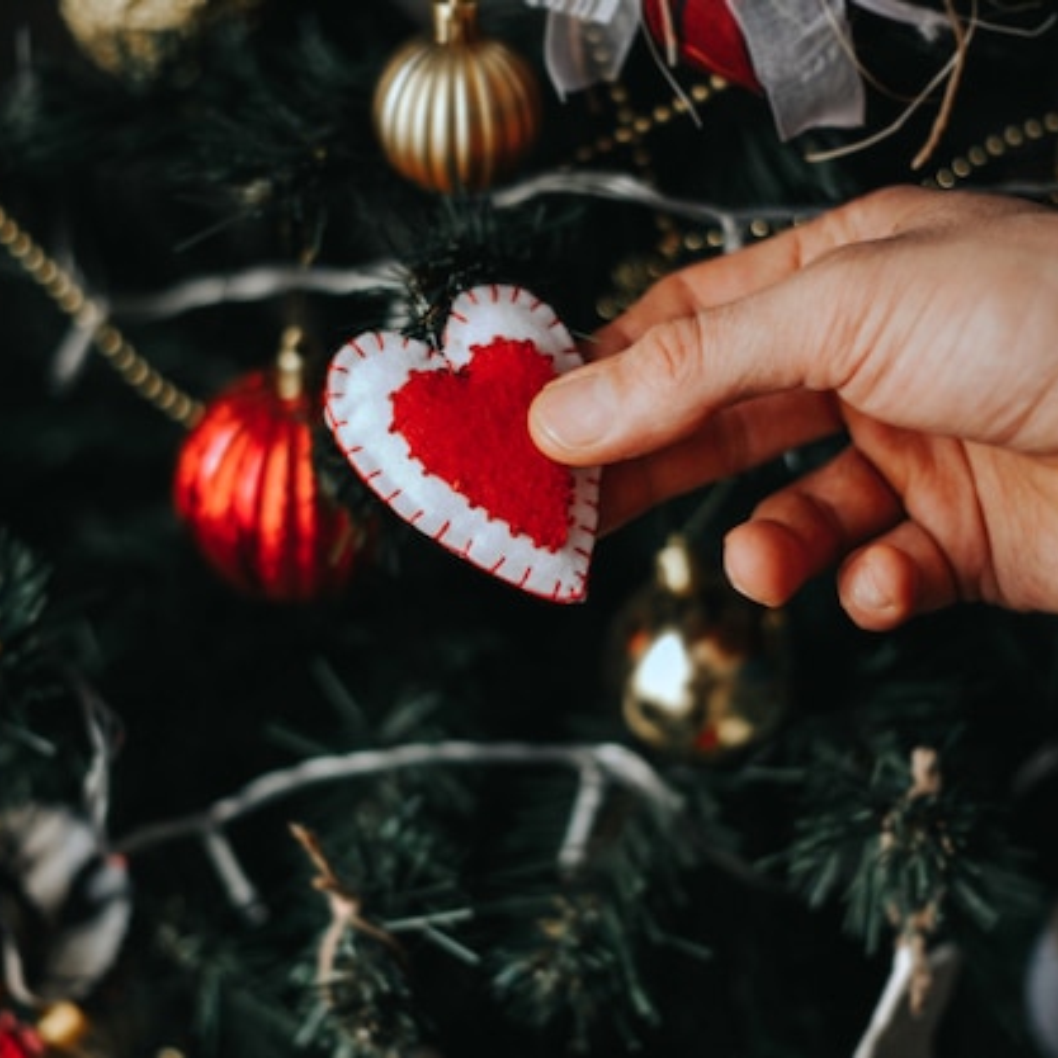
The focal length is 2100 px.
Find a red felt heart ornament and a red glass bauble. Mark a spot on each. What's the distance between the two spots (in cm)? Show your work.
Red felt heart ornament: at (470, 440), depth ≈ 43.3 cm
Red glass bauble: at (265, 493), depth ≈ 49.9 cm
Gap in the image plane ≈ 5.1 cm
Depth gap = 49.9 − 43.3 = 6.6 cm
Straight-line distance = √(gap in the image plane² + depth gap²) = √(5.1² + 6.6²) = 8.3 cm
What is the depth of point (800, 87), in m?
0.45
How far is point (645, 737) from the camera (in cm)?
51.4
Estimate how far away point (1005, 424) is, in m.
0.44
